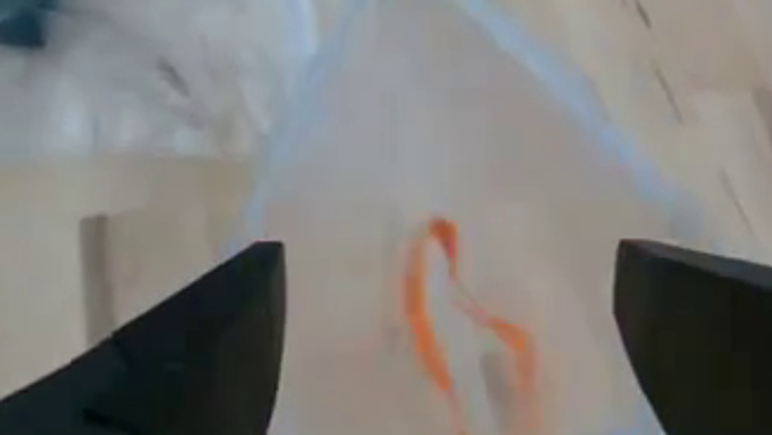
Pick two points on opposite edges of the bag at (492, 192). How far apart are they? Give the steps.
Real size: about 17.2 cm
Edges: (253, 195), (673, 191)
Size in the image = sqrt((673 - 253)^2 + (195 - 191)^2) = 420 px
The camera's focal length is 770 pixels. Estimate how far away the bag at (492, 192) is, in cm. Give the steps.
Distance from the camera = focal length * real size / size in the image = 770 * 17.2 / 420 = 31.5 cm
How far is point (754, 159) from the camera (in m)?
0.33
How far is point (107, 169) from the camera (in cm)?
28.1
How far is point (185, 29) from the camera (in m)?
0.31
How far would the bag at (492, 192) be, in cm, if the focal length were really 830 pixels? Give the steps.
Distance from the camera = focal length * real size / size in the image = 830 * 17.2 / 420 = 34.0 cm
